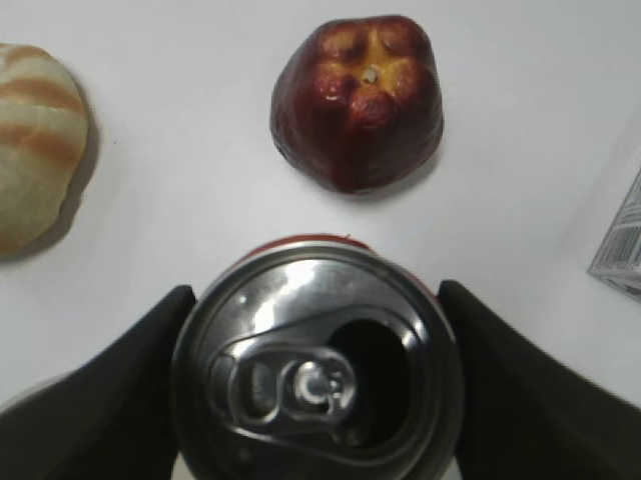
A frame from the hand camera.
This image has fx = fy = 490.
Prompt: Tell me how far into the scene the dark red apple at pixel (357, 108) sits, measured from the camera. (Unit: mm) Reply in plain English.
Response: It's 169 mm away.

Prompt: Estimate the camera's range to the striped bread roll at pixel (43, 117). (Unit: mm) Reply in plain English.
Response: It's about 227 mm away.

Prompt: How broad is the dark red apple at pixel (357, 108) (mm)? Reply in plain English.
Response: Just about 69 mm.

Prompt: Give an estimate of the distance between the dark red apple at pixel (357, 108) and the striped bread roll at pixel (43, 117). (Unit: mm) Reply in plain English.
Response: ~151 mm

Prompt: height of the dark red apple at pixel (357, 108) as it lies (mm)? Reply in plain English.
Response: Its top is 76 mm up.

